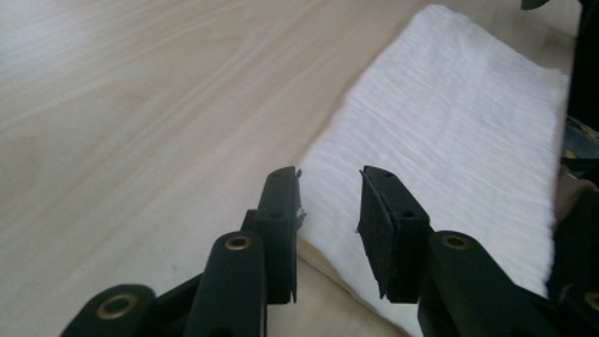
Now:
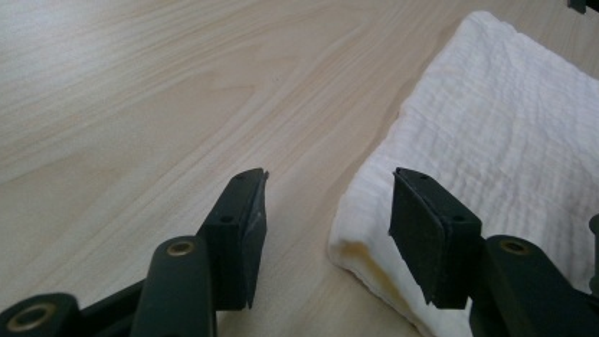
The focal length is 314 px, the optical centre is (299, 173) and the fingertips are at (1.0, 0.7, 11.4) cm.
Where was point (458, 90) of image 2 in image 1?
[401, 79]
